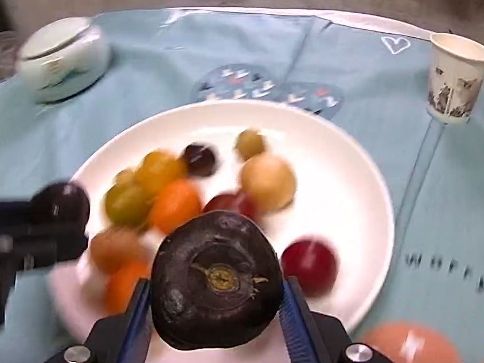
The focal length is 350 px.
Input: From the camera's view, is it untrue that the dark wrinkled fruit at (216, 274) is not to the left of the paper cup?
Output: yes
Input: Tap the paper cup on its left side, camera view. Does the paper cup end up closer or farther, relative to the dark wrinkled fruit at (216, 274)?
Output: farther
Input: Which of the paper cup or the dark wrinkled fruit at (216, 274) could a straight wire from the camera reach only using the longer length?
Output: the paper cup
